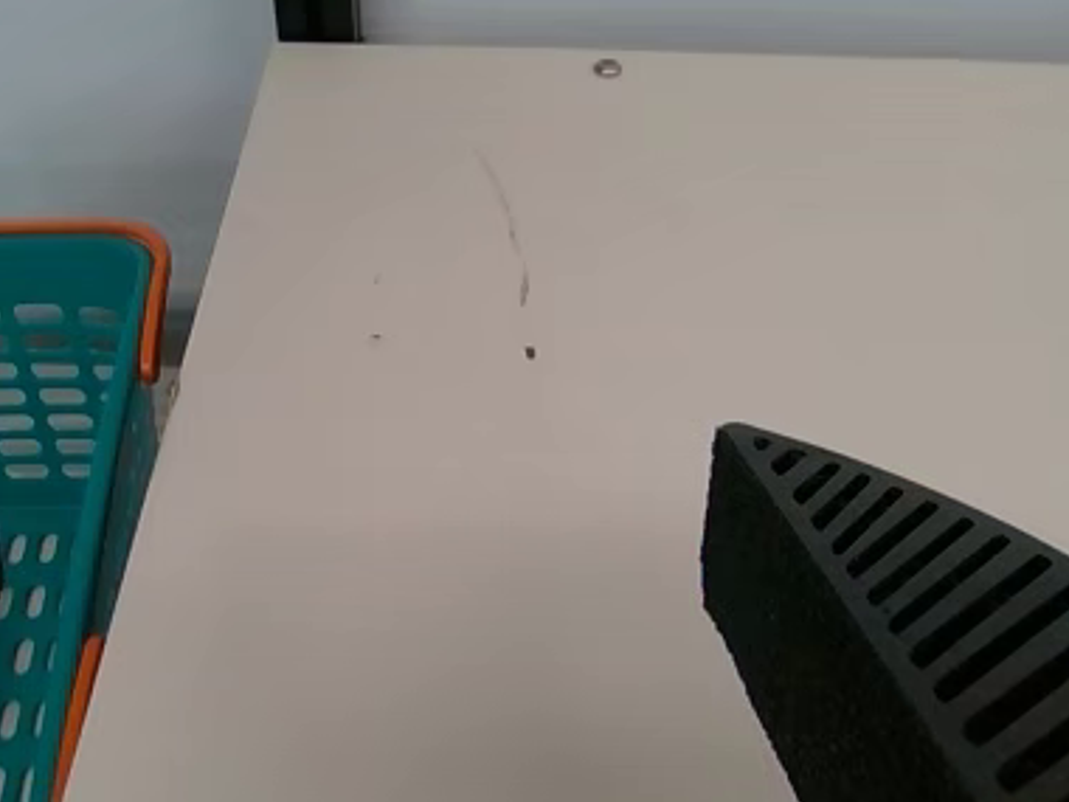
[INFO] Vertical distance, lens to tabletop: 11.2 in
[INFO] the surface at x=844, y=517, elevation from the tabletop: 8.0 in
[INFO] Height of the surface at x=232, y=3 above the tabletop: 0.0 in
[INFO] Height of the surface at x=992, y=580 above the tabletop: 8.2 in
